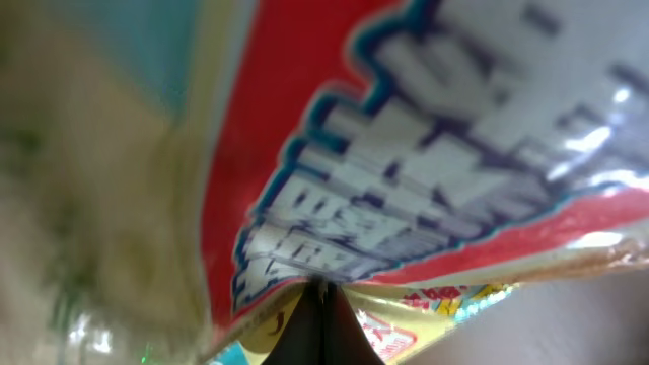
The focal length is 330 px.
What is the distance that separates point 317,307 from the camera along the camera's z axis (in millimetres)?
78

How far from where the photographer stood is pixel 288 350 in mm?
61

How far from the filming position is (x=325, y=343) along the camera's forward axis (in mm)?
67

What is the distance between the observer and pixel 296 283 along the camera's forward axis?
0.098 m

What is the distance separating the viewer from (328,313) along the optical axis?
75 millimetres

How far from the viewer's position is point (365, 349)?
0.199 ft

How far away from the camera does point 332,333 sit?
6.8 centimetres
